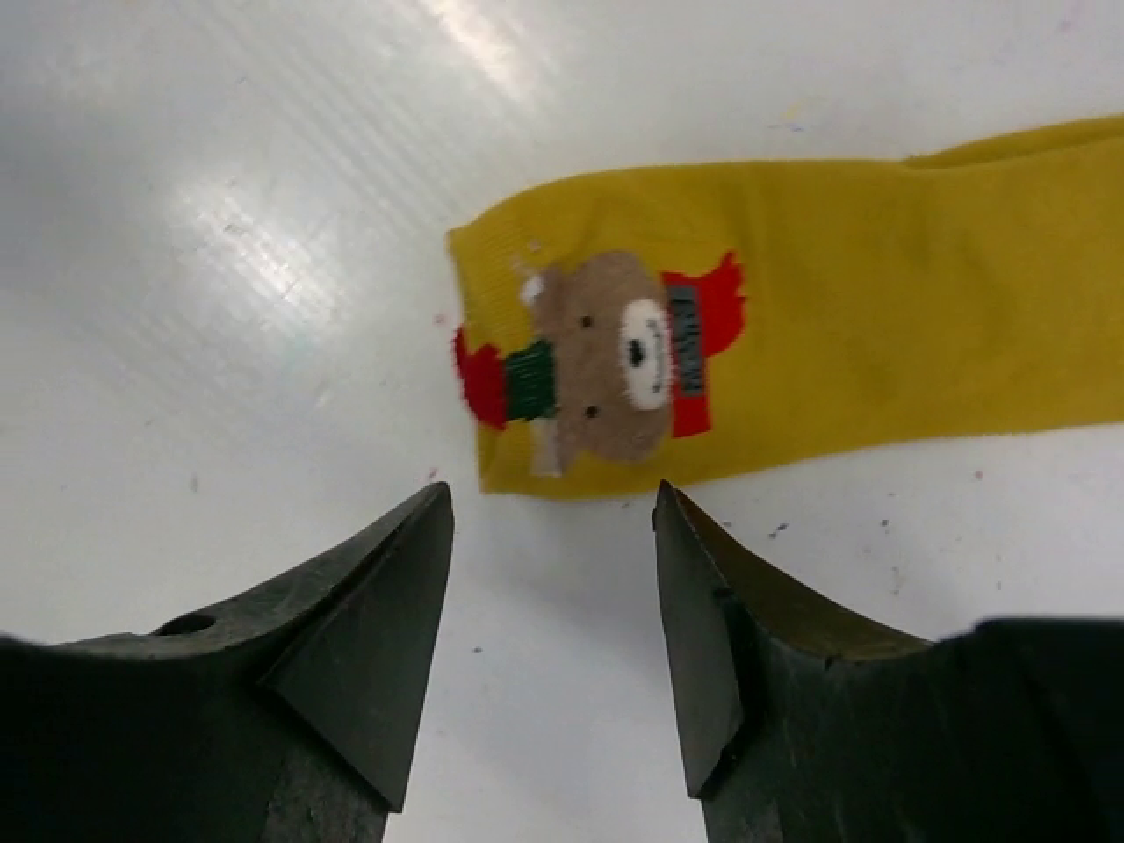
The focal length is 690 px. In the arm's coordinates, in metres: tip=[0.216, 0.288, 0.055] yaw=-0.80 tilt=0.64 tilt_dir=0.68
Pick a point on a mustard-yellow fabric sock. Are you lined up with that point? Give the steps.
Mustard-yellow fabric sock: pixel (696, 324)
Spot straight below the gripper: (549, 461)
Error right in the image ≈ 0.038 m
Error up in the image ≈ 0.034 m
Image right, in the arm's axes = (cos(yaw), sin(yaw)) = (cos(-0.80), sin(-0.80)) = (0.697, -0.717)
Image up, in the arm's axes = (-sin(yaw), cos(yaw)) = (0.717, 0.697)
Move = error right · image right + error up · image up = 0.038 · (0.697, -0.717) + 0.034 · (0.717, 0.697) = (0.051, -0.004) m
Goal = tip + move = (0.216, 0.288) + (0.051, -0.004) = (0.267, 0.284) m
Distance to move = √(0.051² + (-0.004)²) = 0.051 m
Lined up (within 0.02 m)? 0.051 ≥ 0.02, so no
